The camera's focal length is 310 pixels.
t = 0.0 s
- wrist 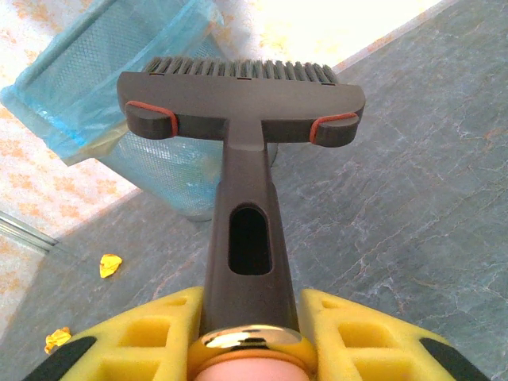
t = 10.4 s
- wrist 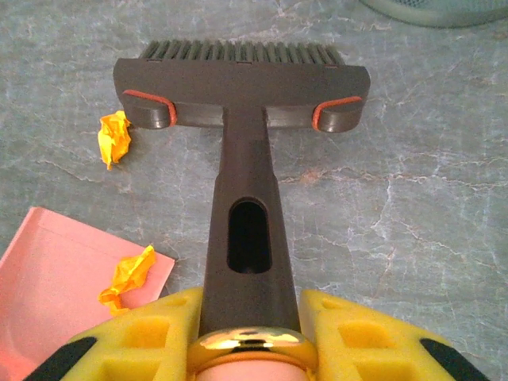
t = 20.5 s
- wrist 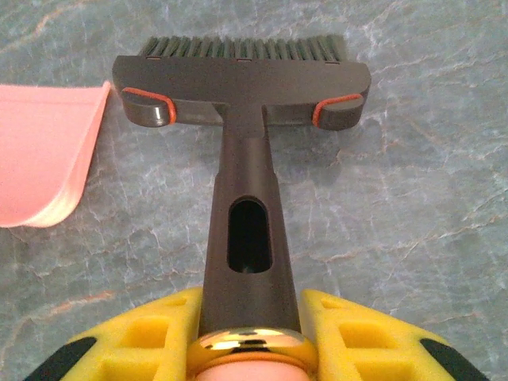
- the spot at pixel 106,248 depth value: 23 centimeters
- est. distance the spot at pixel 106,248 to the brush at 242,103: 16 centimeters
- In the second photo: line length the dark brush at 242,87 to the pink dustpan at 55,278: 24 centimeters
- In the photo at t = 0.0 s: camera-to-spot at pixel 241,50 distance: 53 centimeters
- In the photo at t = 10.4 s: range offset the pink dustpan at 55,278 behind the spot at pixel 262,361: 20 centimeters
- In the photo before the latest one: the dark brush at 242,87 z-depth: 15 centimeters
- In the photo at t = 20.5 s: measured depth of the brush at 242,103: 14 centimeters
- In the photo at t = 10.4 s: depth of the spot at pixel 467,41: 25 centimeters
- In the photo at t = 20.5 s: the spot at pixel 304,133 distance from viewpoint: 23 centimeters
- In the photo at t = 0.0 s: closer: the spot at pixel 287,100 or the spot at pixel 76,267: the spot at pixel 287,100
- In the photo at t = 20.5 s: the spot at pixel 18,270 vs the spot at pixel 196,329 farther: the spot at pixel 18,270
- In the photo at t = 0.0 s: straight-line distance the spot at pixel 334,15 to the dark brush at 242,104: 43 centimeters
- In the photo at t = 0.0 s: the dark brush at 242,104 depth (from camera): 16 centimeters
